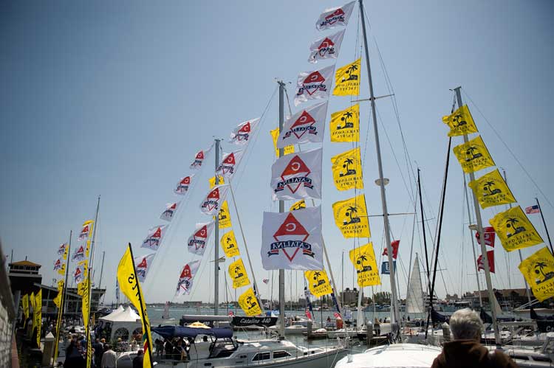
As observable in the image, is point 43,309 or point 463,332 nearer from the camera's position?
point 463,332

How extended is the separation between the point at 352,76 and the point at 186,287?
17.8 m

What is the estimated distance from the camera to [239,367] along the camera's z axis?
14.4 meters

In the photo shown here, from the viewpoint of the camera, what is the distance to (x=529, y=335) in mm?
20156

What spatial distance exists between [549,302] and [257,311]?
32335 millimetres

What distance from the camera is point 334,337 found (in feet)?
110

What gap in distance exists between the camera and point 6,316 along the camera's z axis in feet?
31.9

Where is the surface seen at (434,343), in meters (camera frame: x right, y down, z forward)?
(8.81, 8.91, 19.72)

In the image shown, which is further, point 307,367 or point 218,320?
point 218,320

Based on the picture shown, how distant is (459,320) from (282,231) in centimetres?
968

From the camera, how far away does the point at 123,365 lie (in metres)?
16.4

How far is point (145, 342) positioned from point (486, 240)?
1151 inches

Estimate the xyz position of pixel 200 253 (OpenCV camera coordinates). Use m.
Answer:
(-5.10, 4.63, 23.55)

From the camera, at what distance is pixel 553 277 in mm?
16156

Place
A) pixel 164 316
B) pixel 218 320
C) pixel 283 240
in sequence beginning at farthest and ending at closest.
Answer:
1. pixel 164 316
2. pixel 218 320
3. pixel 283 240

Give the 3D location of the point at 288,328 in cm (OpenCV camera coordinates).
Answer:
(135, 1702, 4150)

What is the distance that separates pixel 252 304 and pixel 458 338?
72.6ft

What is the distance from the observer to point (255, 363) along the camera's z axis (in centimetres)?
1480

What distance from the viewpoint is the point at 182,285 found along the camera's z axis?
24625 millimetres

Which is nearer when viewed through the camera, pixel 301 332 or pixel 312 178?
pixel 312 178

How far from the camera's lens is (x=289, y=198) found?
43.5 ft

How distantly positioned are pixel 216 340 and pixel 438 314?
14.1 m

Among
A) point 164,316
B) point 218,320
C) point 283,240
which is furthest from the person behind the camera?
point 164,316
